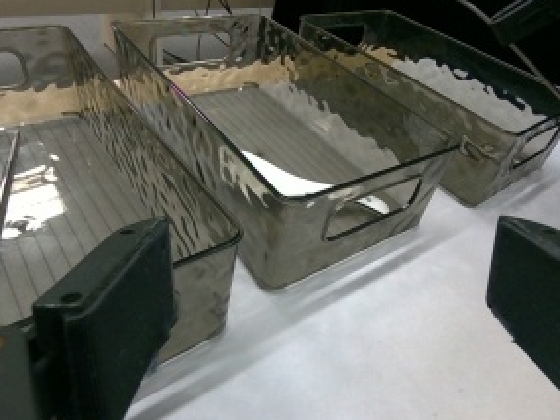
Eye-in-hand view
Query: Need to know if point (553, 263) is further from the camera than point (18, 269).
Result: No
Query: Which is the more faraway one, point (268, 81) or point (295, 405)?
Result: Point (268, 81)
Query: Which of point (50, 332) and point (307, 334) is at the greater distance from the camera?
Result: Point (307, 334)
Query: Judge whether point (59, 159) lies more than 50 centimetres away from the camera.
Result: No
